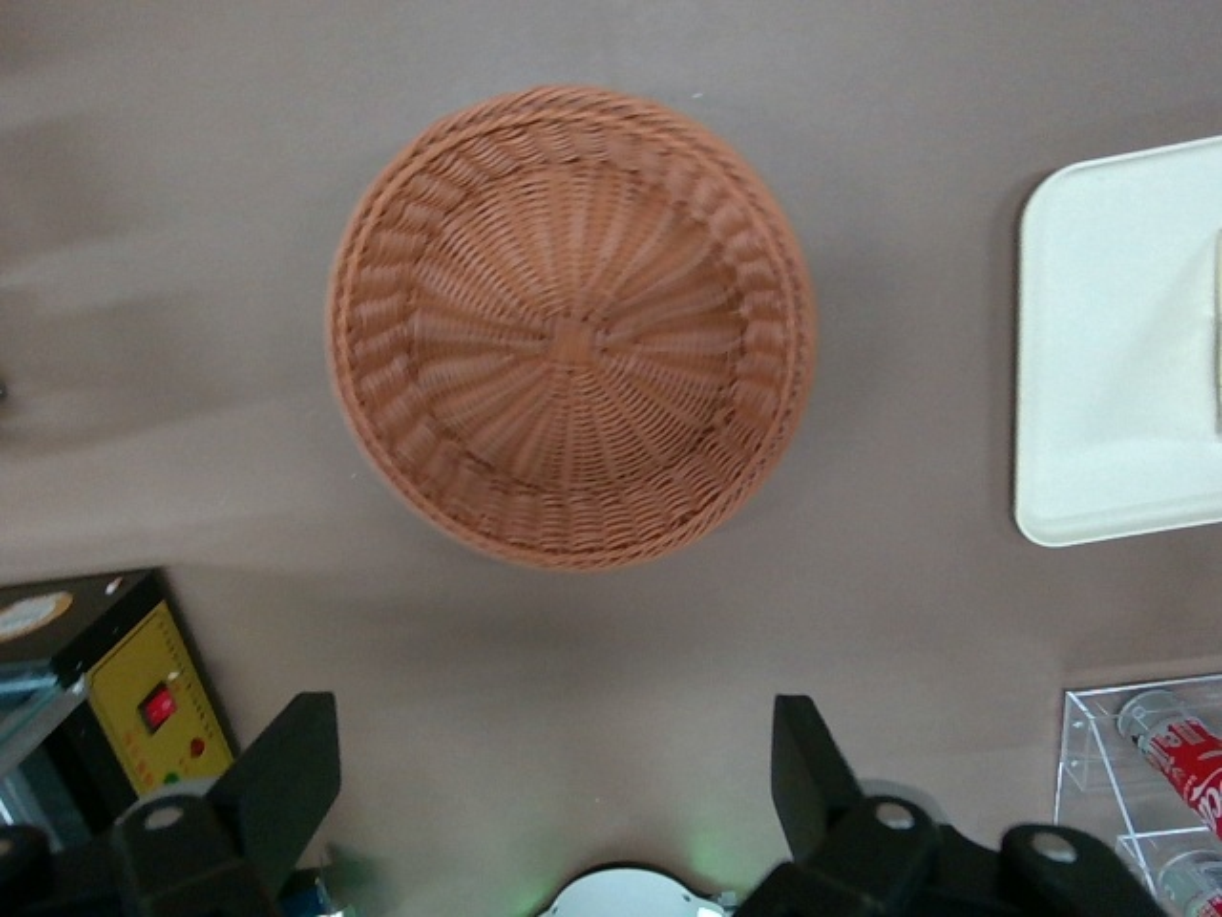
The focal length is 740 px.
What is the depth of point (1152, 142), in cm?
44.7
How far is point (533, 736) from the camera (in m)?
0.628
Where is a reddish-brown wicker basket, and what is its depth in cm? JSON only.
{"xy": [569, 325], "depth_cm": 48.1}
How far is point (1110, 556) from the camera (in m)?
0.556
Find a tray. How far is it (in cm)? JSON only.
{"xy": [1117, 342], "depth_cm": 49.2}
